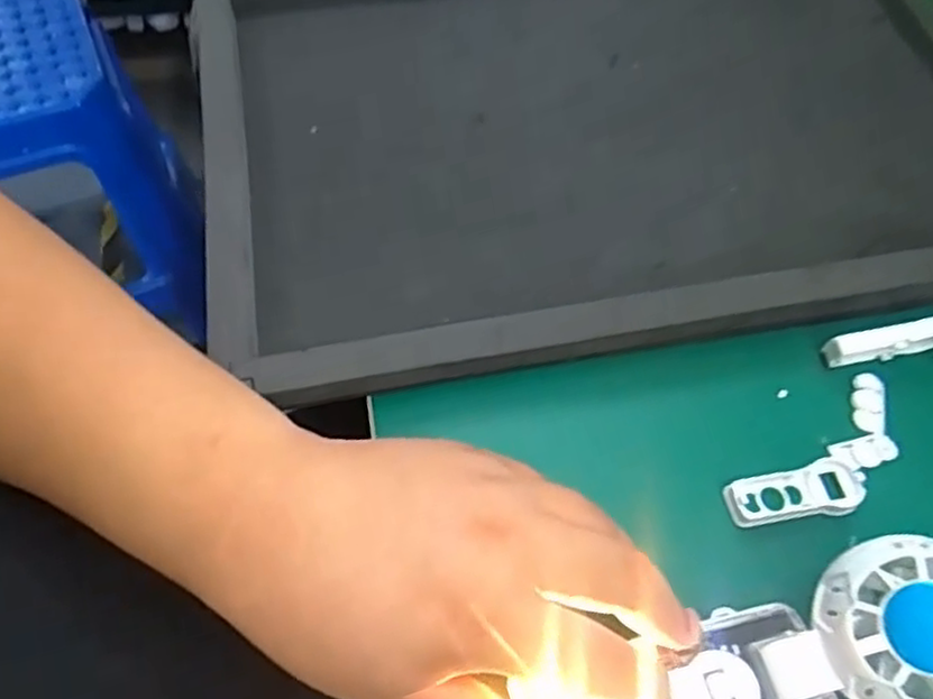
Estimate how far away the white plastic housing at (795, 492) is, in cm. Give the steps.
Edges: (724, 501), (865, 483)
Real span ≈ 6.0 cm
Span in the image = √((865 - 724)² + (501 - 483)²) = 142 px
Focal length ≈ 780 px
Depth = focal length × real span / span in the image = 780 × 6.0 / 142 = 33.0 cm
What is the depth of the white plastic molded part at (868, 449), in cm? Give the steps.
Edges: (834, 459), (894, 442)
Real span ≈ 2.7 cm
Span in the image = √((894 - 834)² + (459 - 442)²) = 62 px
Depth = focal length × real span / span in the image = 780 × 2.7 / 62 = 34.0 cm
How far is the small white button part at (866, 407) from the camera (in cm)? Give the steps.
Edges: (867, 372), (869, 434)
Real span ≈ 2.8 cm
Span in the image = √((869 - 867)² + (434 - 372)²) = 62 px
Depth = focal length × real span / span in the image = 780 × 2.8 / 62 = 35.2 cm
